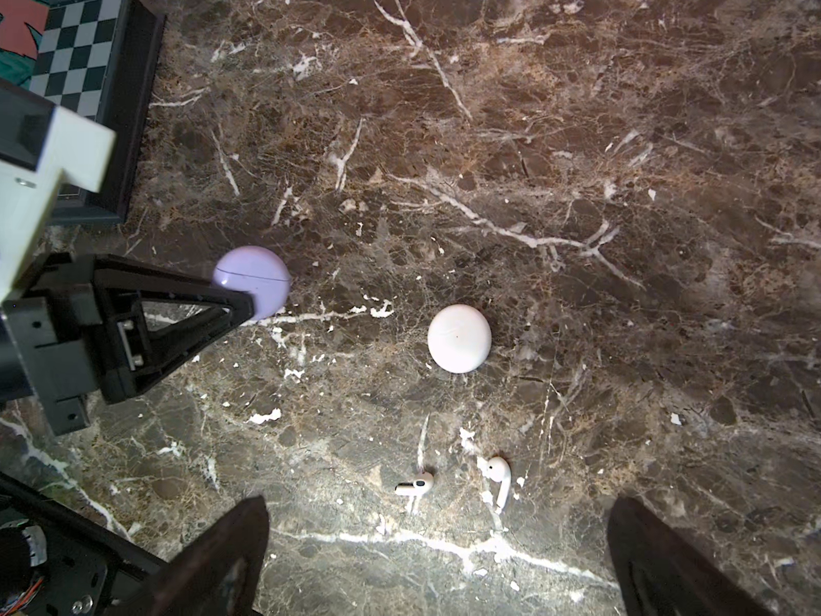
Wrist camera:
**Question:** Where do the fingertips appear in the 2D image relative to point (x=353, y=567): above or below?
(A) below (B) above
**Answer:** (B) above

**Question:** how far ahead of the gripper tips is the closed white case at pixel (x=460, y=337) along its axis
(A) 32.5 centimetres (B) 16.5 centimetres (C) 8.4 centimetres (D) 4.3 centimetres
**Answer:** (B) 16.5 centimetres

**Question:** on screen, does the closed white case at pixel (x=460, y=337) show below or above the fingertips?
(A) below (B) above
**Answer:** (B) above

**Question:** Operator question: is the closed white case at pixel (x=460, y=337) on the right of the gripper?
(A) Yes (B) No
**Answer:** (A) Yes

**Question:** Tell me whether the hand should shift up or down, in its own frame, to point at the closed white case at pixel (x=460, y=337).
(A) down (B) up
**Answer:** (A) down

